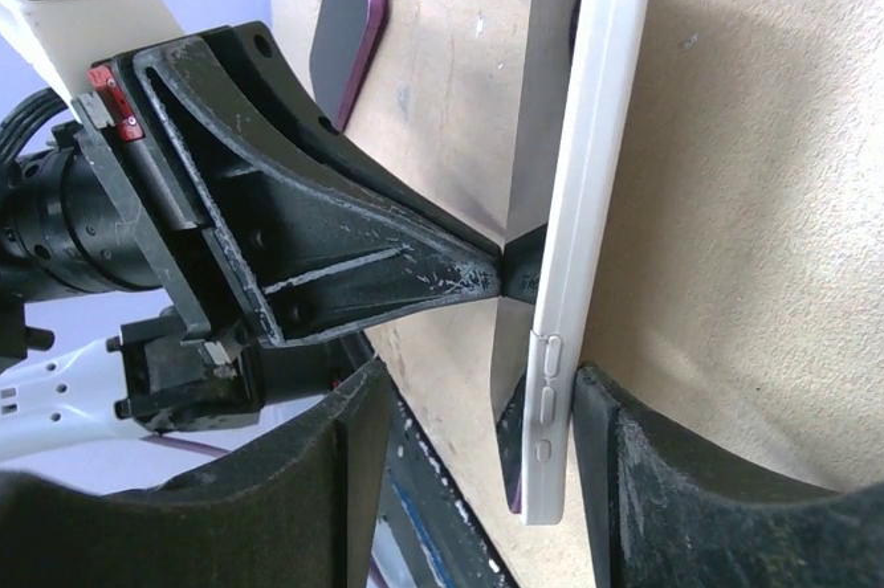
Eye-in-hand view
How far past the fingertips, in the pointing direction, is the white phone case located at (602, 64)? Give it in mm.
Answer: 19
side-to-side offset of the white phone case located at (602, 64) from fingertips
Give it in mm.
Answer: 23 to the right
